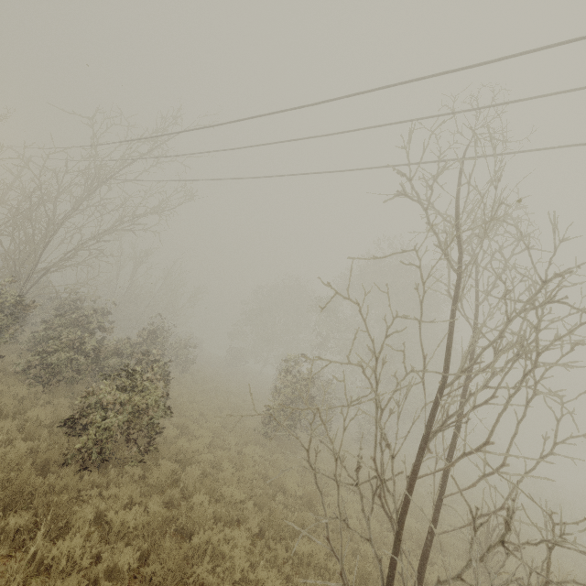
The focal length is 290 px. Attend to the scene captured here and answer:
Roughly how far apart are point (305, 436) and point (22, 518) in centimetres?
1271

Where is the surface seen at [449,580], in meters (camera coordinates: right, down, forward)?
(1.68, 3.10, 3.15)

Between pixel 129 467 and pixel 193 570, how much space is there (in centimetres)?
322

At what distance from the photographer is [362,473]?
14039mm

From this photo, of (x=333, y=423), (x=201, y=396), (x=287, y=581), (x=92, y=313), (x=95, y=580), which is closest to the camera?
(x=95, y=580)

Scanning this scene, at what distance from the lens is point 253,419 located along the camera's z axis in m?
16.1

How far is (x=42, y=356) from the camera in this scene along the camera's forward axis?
10.6 meters

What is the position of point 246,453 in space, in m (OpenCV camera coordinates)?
(-1.66, 5.78, 10.54)

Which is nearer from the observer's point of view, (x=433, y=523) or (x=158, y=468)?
(x=433, y=523)

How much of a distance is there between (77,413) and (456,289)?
9.78 m

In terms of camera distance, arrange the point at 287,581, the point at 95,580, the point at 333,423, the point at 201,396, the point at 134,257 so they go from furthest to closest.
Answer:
the point at 134,257, the point at 333,423, the point at 201,396, the point at 287,581, the point at 95,580

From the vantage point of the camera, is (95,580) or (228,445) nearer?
(95,580)

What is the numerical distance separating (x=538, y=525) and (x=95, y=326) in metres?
24.0

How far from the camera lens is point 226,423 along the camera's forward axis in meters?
13.6

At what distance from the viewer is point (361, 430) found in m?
21.2

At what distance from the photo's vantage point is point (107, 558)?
15.6 feet

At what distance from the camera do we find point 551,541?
9.48 ft

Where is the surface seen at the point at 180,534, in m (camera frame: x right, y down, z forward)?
(-2.35, 5.05, 6.14)

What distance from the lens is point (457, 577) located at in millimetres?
3666

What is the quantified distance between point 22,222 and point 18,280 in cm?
286

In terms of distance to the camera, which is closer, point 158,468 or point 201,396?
point 158,468

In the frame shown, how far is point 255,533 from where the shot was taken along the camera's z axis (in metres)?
6.42

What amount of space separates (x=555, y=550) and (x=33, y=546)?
61.2ft
